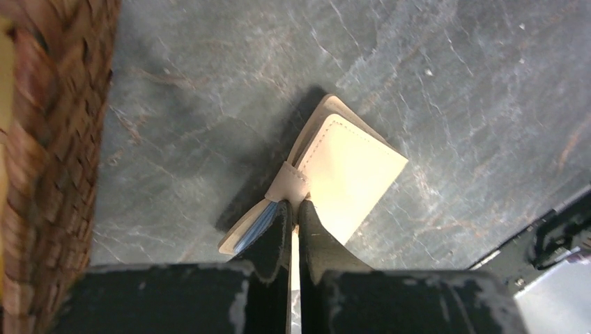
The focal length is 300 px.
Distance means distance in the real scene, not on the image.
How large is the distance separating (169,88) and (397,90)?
122 millimetres

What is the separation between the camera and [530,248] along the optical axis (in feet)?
1.098

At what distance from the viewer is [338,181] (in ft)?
0.532

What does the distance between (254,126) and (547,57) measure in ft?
0.697

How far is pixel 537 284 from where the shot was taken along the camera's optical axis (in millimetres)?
392

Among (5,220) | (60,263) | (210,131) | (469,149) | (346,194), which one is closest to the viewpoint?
(5,220)

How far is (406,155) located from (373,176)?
0.045 meters

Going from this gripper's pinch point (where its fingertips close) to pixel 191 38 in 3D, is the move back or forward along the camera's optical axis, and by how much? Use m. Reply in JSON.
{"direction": "back", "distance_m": 0.025}

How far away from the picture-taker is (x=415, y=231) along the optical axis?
0.243 meters

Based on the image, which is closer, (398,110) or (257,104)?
(257,104)

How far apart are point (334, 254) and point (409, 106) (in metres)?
0.132

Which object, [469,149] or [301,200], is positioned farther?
[469,149]

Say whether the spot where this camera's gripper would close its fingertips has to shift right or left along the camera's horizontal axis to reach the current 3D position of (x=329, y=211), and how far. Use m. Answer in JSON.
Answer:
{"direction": "right", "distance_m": 0.019}

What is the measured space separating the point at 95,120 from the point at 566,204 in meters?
0.428

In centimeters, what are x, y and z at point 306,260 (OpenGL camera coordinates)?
(0.2, -2.4, -7.8)

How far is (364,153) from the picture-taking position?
0.159 meters

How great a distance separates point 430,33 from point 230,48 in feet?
0.362

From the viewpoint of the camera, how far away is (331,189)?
163 millimetres

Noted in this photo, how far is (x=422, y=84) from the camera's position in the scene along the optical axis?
17.9 cm

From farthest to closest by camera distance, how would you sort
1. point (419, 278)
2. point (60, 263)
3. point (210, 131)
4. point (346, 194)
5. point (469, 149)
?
point (469, 149) > point (346, 194) > point (210, 131) > point (60, 263) > point (419, 278)

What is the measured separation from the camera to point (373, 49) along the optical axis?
0.516 feet

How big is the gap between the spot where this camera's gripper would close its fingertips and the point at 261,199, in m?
0.032

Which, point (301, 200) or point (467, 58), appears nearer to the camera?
point (301, 200)

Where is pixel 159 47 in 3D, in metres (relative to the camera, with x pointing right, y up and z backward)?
(-0.057, 0.049, -0.122)

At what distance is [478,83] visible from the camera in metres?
0.196

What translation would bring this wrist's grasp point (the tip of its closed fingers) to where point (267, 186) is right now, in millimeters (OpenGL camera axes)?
(-17, 8, -22)

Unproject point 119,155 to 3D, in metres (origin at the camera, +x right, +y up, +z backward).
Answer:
(-0.081, 0.006, -0.134)
